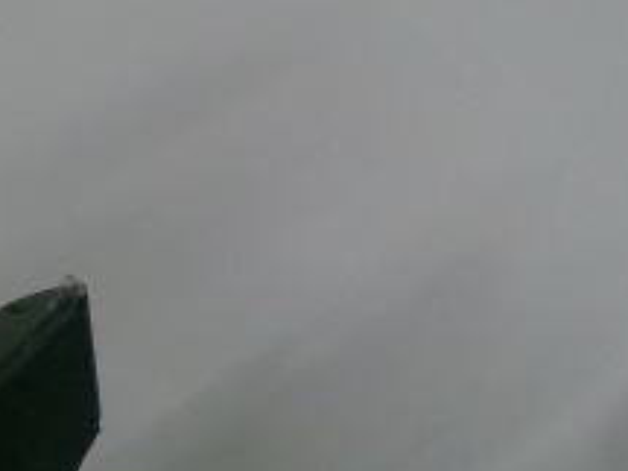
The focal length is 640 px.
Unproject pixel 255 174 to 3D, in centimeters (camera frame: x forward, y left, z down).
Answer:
(15.9, 1.5, -1.5)

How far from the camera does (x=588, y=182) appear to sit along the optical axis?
0.509 feet

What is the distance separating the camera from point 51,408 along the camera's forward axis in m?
0.078

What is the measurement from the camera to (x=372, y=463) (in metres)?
0.127

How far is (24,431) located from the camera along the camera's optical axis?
0.072 metres

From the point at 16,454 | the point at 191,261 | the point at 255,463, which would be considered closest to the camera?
the point at 16,454

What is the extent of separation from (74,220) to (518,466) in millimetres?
115

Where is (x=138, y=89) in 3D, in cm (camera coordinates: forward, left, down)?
(17.1, 4.7, -3.9)

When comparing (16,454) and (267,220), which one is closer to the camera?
(16,454)

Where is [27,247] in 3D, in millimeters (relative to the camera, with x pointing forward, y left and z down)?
(151, 69, 3)

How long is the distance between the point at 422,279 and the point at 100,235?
7.7 centimetres

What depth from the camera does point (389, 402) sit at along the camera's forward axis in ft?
0.435

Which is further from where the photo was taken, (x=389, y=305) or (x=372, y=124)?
(x=372, y=124)

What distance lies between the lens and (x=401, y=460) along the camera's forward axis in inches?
4.98

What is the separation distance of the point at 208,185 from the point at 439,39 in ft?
0.247

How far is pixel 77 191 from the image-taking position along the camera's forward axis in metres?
0.157

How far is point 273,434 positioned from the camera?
12.9cm

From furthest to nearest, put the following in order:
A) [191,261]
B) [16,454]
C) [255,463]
1. [191,261]
2. [255,463]
3. [16,454]

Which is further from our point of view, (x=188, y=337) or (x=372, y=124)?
(x=372, y=124)

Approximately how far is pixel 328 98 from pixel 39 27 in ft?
0.281

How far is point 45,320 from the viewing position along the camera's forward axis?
0.080 meters

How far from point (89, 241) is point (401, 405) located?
0.082 metres

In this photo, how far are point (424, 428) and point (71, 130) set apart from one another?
0.115 metres
